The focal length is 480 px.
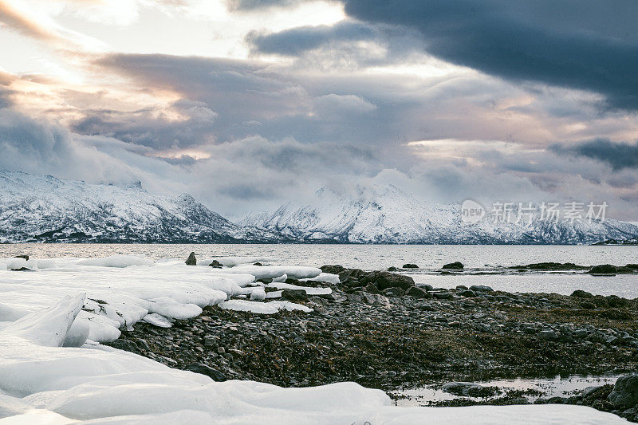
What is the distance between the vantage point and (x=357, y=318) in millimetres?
20453

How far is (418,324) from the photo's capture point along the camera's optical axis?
19.9 metres

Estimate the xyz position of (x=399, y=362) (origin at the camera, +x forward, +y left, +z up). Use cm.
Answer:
(1500, -250, -467)

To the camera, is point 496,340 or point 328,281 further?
point 328,281

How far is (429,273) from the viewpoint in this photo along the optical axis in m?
67.8

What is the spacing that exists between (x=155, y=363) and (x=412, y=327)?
1223cm

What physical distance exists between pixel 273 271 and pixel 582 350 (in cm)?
1856

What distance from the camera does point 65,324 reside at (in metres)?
8.70

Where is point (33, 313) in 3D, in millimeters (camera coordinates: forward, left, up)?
(9773, 5788, -2056)

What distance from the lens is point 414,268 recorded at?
7881cm

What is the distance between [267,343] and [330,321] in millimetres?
4597

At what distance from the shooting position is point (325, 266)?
151 ft

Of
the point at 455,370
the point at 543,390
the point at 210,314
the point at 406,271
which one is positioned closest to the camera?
the point at 543,390

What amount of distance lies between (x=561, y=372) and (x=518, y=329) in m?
5.19

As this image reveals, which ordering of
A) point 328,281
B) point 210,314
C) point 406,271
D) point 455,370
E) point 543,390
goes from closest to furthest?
point 543,390, point 455,370, point 210,314, point 328,281, point 406,271

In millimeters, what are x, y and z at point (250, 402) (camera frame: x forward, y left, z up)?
(6250, 885, -2464)

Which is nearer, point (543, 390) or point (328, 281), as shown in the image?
point (543, 390)

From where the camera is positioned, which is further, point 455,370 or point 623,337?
point 623,337

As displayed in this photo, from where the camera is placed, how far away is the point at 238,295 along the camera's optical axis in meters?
22.4

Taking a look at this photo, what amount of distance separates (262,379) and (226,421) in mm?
7631

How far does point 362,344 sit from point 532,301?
22.3 m

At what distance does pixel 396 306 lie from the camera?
2548 cm

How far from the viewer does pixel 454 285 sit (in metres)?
48.9
